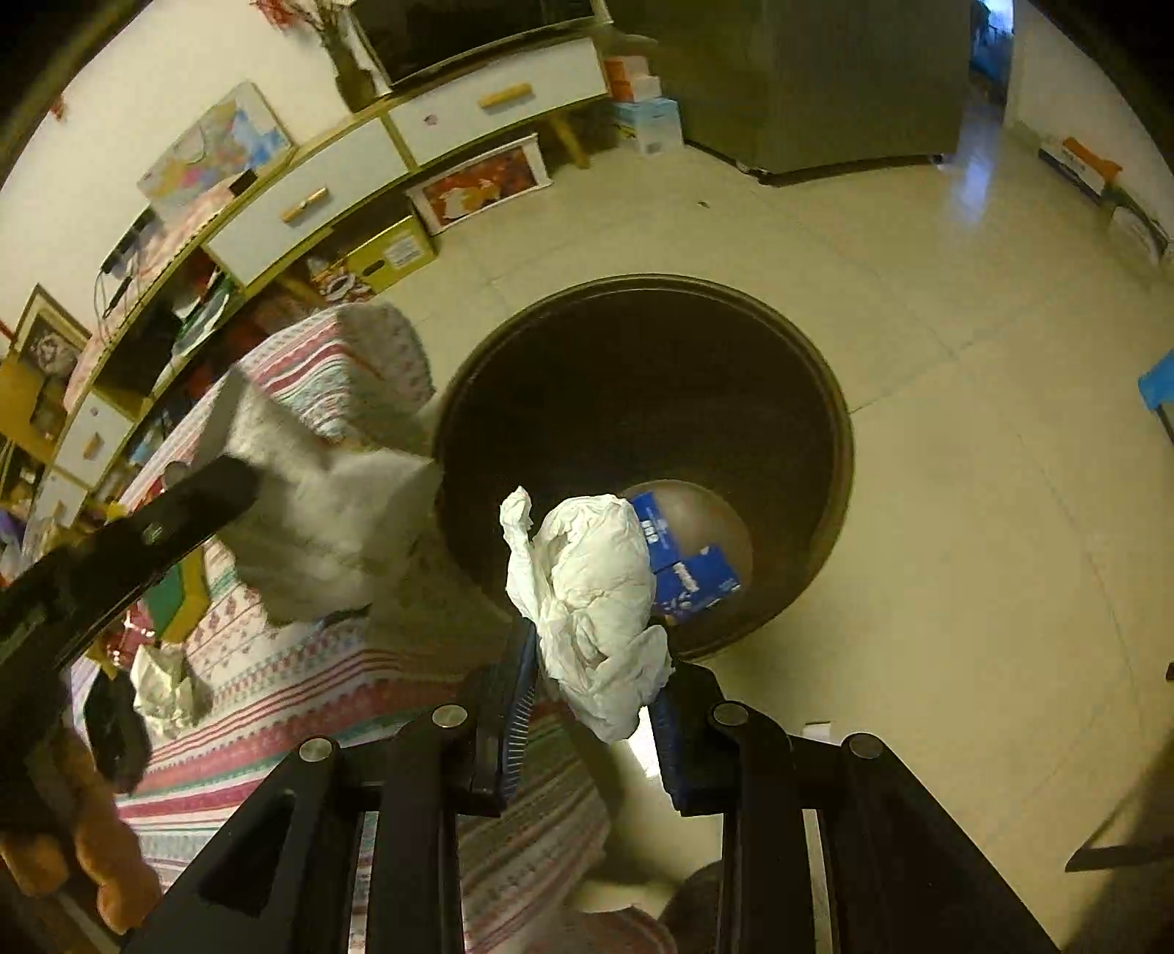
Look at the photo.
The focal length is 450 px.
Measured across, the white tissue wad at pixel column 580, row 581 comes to 31 millimetres.
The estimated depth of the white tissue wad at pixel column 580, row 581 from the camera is 110 millimetres.
